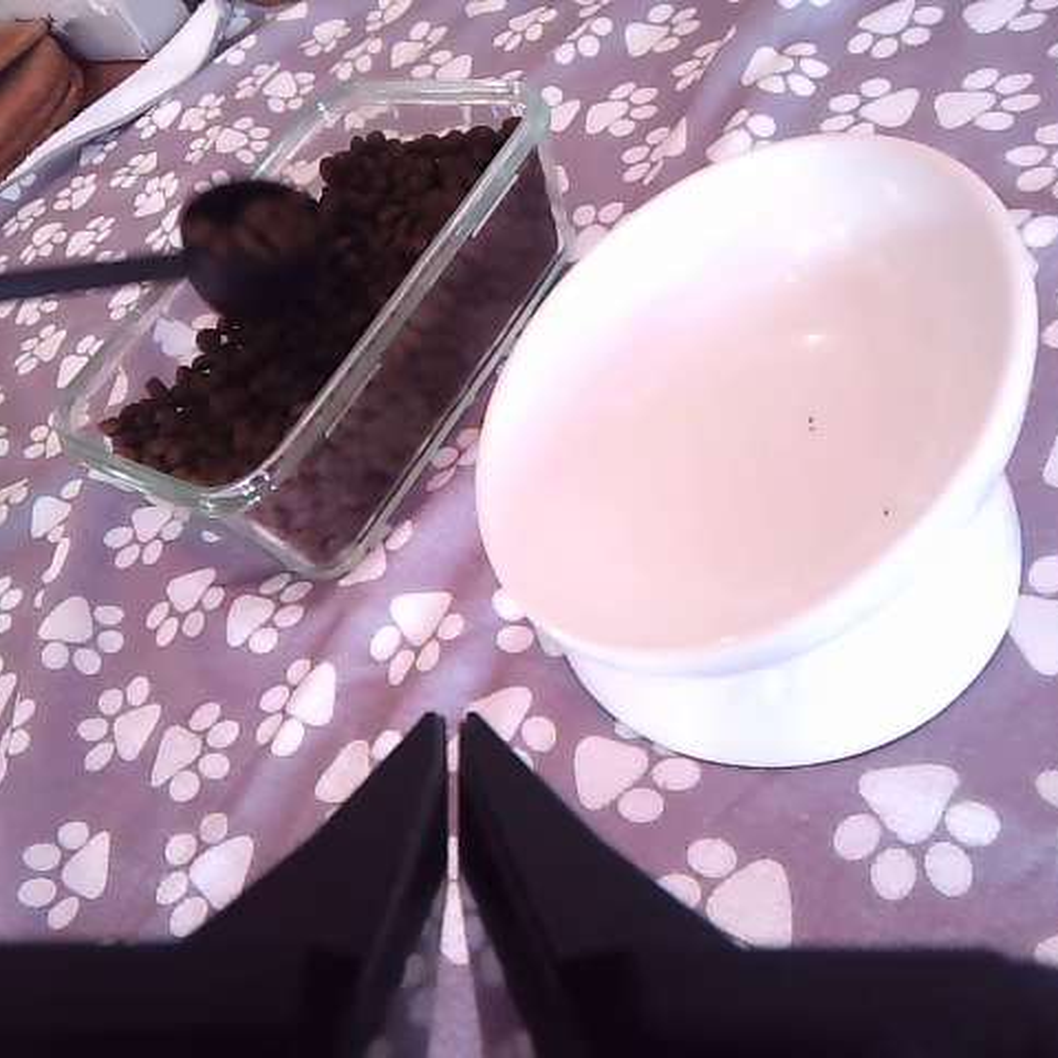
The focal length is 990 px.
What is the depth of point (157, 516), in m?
0.40
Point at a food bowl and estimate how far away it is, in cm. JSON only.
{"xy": [752, 424], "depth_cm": 24.5}
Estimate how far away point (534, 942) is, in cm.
7.9
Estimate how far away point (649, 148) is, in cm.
39.4
